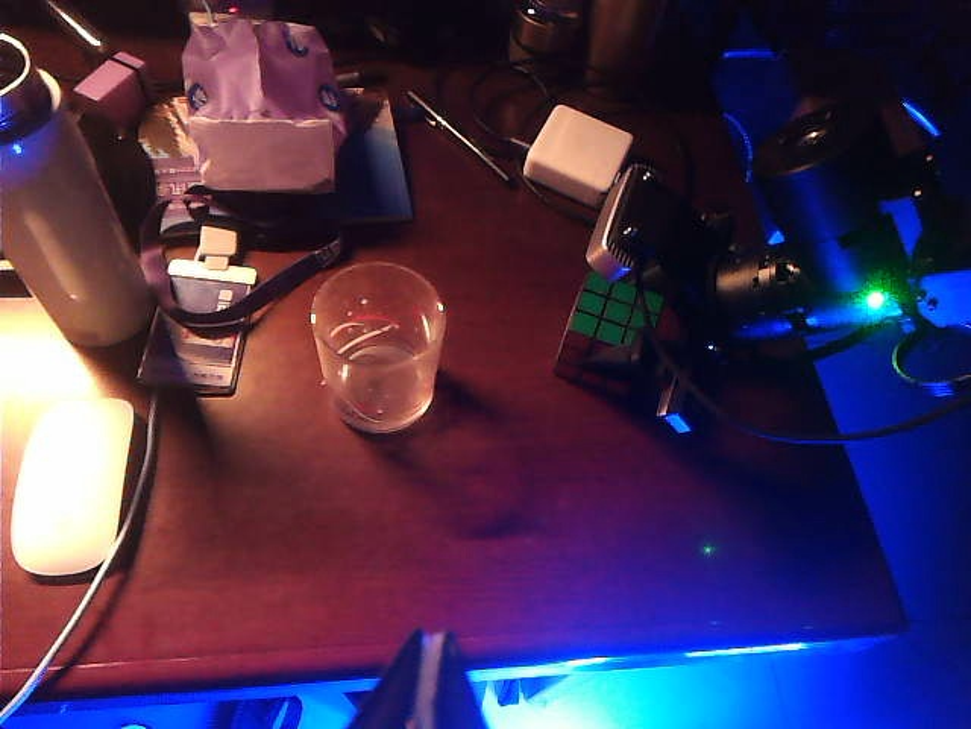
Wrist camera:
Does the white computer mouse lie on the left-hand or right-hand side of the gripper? left
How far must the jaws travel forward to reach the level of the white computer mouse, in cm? 24.4 cm
